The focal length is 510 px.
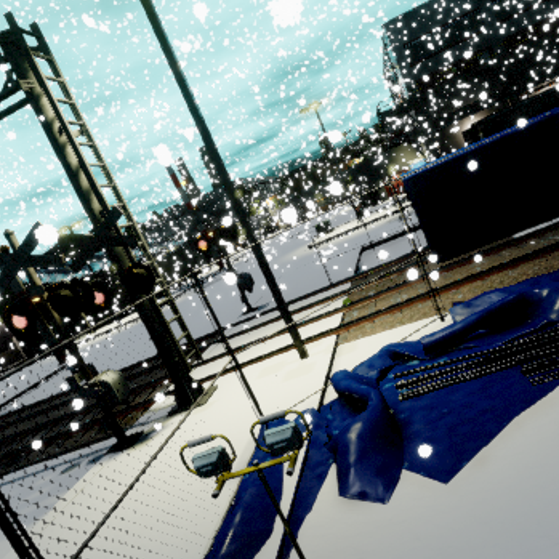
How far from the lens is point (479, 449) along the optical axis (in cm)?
575

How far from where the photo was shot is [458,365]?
7693 millimetres

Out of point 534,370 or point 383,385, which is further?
point 383,385

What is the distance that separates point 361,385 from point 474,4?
49029mm

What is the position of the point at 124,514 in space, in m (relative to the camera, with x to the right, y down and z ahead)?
(-2.44, 3.76, 7.95)

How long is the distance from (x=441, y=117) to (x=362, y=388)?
4513 cm

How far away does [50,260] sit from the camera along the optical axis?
1075cm

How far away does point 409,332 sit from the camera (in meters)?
11.1

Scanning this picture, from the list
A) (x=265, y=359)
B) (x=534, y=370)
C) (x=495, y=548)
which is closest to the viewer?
(x=495, y=548)

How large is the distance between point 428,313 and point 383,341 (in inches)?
54.5

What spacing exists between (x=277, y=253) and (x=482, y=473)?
47.4 meters

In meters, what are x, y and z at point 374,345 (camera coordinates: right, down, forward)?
(2.14, 1.51, 11.26)

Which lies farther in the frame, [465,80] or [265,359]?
[465,80]

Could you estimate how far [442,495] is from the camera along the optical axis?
208 inches

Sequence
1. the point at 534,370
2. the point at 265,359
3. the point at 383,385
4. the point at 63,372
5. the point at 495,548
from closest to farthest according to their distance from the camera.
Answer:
the point at 495,548, the point at 534,370, the point at 383,385, the point at 265,359, the point at 63,372

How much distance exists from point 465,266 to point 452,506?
9896 millimetres

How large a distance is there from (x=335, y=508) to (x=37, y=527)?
595cm

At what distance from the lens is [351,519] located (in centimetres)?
558

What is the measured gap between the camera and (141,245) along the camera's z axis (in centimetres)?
1235

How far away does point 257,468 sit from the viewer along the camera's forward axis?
4.53 metres

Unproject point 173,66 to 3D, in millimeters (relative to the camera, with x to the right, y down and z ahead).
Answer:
(-2152, -4357, 11243)

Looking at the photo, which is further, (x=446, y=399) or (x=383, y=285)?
(x=383, y=285)

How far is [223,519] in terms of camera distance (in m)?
6.46
